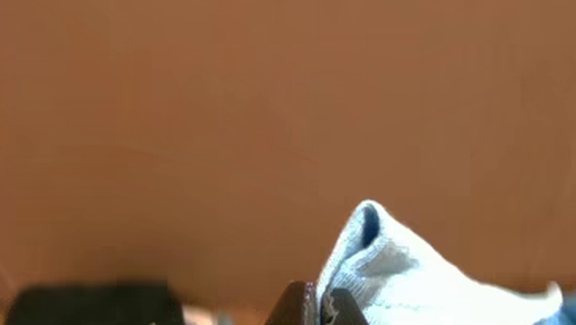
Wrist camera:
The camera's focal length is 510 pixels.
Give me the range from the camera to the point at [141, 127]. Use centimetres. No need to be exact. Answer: The point at [141, 127] lies at roughly 61 cm from the camera.
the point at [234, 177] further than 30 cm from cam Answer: Yep
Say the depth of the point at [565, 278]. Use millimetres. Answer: The range from the camera to the point at [565, 278] is 810 mm.
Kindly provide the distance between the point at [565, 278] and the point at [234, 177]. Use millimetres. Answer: The Euclidean distance from the point at [565, 278] to the point at [234, 177] measures 562 mm.
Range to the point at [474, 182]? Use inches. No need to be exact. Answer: The z-distance from the camera to the point at [474, 182] is 27 in.
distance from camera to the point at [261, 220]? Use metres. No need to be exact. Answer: The camera is separated from the point at [261, 220] by 0.72 m.
